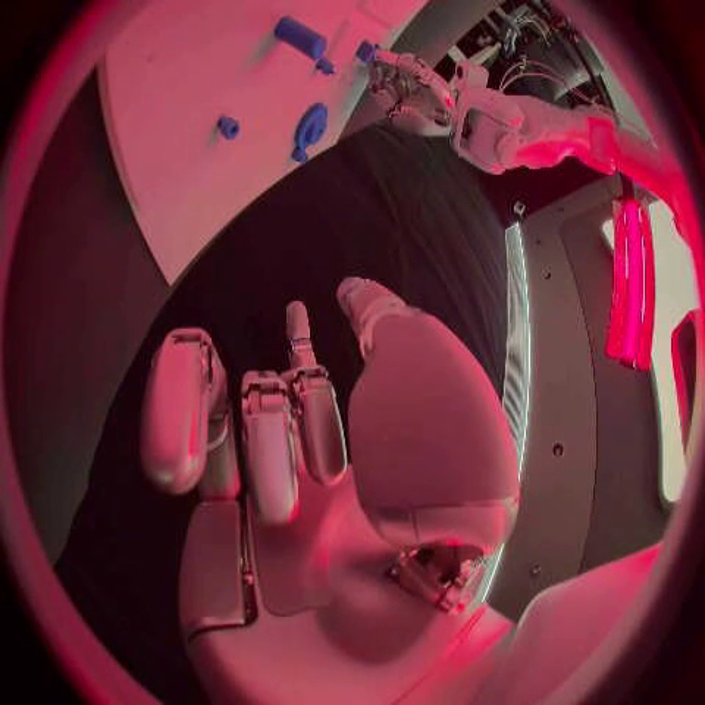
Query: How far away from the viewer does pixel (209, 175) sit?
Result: About 0.132 m from the camera.
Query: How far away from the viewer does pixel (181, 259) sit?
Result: About 0.168 m from the camera.
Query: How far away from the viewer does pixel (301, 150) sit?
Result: About 0.227 m from the camera.
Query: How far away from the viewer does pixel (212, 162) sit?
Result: About 0.124 m from the camera.
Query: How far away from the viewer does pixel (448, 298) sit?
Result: About 1.061 m from the camera.
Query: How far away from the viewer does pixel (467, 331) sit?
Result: About 1.212 m from the camera.
